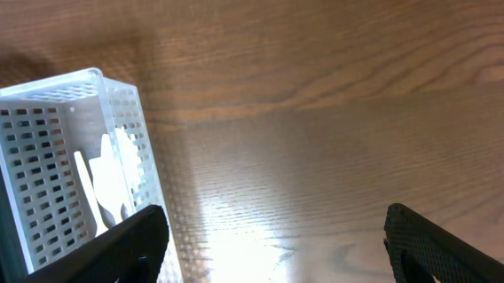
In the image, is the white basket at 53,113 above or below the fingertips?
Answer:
The white basket at 53,113 appears above the fingertips in the image.
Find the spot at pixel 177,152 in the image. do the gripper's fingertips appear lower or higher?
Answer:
In the image, the gripper's fingertips appear lower than the spot at pixel 177,152.
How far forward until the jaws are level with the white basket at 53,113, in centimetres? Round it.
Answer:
That'd be 25 cm.
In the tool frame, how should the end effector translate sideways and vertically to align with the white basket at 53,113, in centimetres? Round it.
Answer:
The alignment correction needed for the white basket at 53,113 in the end effector's frame is 27 cm to the left and 7 cm down.
